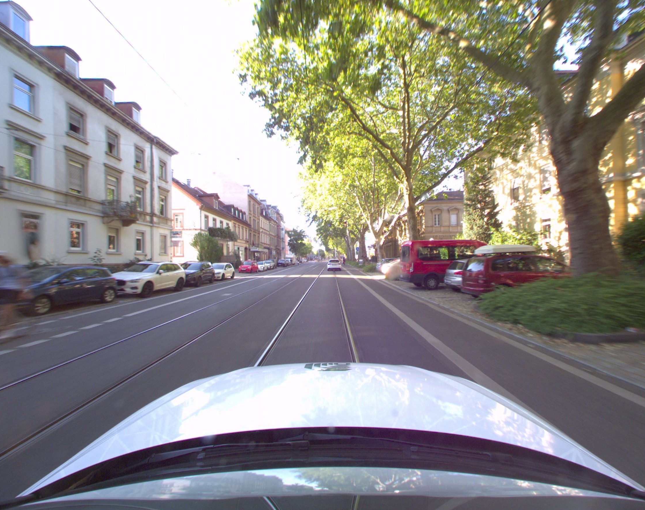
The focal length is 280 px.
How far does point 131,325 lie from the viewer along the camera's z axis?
6869mm

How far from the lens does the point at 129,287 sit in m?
12.5

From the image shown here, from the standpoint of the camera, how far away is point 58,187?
16.2 meters

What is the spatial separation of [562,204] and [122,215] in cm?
2544

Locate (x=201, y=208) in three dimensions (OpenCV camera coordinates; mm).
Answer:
(-14824, -5635, 34474)

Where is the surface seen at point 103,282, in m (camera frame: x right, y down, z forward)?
(-8.54, 1.08, 11.03)

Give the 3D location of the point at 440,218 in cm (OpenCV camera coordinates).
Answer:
(1941, -595, 4611)

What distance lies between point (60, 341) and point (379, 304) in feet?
26.9

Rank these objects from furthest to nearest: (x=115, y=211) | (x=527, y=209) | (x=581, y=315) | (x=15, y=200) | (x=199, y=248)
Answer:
(x=199, y=248) > (x=527, y=209) > (x=115, y=211) > (x=15, y=200) > (x=581, y=315)

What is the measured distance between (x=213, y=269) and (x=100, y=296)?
10.7 m

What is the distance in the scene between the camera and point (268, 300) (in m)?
10.5

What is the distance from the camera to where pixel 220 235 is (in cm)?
3687

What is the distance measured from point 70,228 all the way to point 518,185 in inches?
1329

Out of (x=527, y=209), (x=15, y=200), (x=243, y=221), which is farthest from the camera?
(x=243, y=221)

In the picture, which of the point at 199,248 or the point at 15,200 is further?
the point at 199,248

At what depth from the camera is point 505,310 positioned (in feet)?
22.8

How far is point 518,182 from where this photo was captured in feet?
81.8

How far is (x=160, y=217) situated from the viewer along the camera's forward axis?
25636mm

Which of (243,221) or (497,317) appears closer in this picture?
(497,317)

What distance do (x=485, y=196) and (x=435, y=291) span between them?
1519 centimetres

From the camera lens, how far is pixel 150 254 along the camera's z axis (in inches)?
963

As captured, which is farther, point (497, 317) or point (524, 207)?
point (524, 207)

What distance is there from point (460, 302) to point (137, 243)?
24.7 metres
